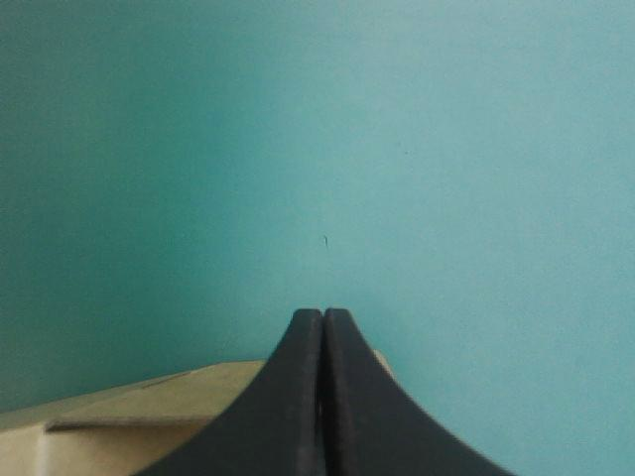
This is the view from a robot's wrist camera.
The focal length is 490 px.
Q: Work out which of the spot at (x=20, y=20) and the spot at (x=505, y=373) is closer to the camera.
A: spot at (x=505, y=373)
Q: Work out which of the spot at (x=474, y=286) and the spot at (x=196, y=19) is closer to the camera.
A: spot at (x=474, y=286)
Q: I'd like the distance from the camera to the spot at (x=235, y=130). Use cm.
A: 36.8
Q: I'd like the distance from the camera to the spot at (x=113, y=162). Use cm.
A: 36.9
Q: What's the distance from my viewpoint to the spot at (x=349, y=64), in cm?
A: 37.2
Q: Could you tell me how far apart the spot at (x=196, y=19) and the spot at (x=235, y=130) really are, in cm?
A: 10.1
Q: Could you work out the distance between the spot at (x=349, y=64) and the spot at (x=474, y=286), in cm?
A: 18.5
